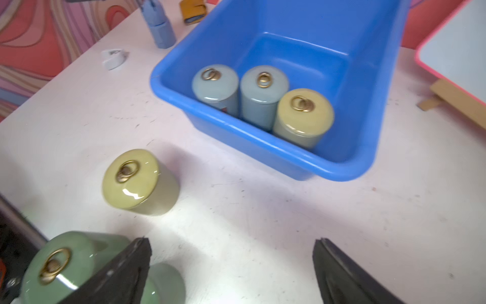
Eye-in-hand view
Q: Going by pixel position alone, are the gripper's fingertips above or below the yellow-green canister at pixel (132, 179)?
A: In the photo, the gripper's fingertips are below the yellow-green canister at pixel (132, 179).
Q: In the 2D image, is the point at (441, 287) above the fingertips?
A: No.
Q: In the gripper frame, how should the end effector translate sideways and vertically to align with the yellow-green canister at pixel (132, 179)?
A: Move 0.133 meters left and 0.039 meters down.
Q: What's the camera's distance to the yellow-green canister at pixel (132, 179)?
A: Roughly 0.218 meters.
